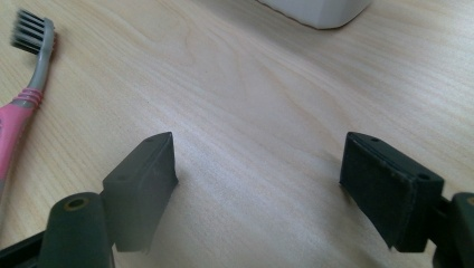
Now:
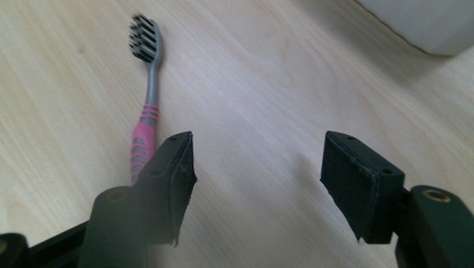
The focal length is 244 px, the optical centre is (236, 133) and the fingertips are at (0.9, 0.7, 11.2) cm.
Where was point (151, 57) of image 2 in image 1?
[37, 47]
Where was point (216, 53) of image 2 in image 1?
[118, 44]
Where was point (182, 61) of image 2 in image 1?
[82, 54]
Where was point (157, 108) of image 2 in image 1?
[41, 93]
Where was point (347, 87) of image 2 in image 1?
[247, 61]
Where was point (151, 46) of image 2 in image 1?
[37, 37]
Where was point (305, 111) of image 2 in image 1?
[207, 84]
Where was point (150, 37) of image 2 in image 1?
[36, 29]
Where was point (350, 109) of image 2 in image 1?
[252, 79]
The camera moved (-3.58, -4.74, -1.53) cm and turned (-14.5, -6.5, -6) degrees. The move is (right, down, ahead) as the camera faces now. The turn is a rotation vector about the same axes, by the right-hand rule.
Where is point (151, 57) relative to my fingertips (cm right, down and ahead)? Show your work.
Same point in image 1: (37, 47)
Lens distortion: small
Corrected for the turn = (37, 47) rotated by (14.5, 6.5, 6) degrees = (70, -41)
Disparity in y = -41 - 57 = -98 px
Pixels from centre = -41 - 133 = -174 px
Depth = (focal length * move down - pixels from centre * move ahead) / disparity = (244 * (-4.74) - (-174) * (-1.53)) / (-98) = (-1156.56 - 266.22) / (-98) = -1422.78 / (-98) = 14.5 cm
Right of the camera = (x - centre x) * depth / focal length = (151 - 236) * 14.5 / 244 = -5.1 cm
Down from the camera = (y - centre y) * depth / focal length = (57 - 133) * 14.5 / 244 = -4.5 cm
Offset = (right, down, depth) - fingertips = (-5.1, -4.5, 14.5) - (0.9, 0.7, 11.2) = (-6.0, -5.2, 3.3) cm
If I closed now, would that point be between the fingertips? no
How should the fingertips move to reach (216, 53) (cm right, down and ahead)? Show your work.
Same point in image 1: (118, 44)
Lens distortion: small
Corrected for the turn = (118, 44) rotated by (14.5, 6.5, 6) degrees = (151, -40)
Disparity in y = -40 - 53 = -93 px
Pixels from centre = -40 - 133 = -173 px
Depth = (focal length * move down - pixels from centre * move ahead) / disparity = (244 * (-4.74) - (-173) * (-1.53)) / (-93) = (-1156.56 - 264.69) / (-93) = -1421.25 / (-93) = 15.3 cm
Right of the camera = (x - centre x) * depth / focal length = (216 - 236) * 15.3 / 244 = -1.3 cm
Down from the camera = (y - centre y) * depth / focal length = (53 - 133) * 15.3 / 244 = -5.0 cm
Offset = (right, down, depth) - fingertips = (-1.3, -5.0, 15.3) - (0.9, 0.7, 11.2) = (-2.2, -5.7, 4.1) cm
If I closed now, would that point be between the fingertips? no
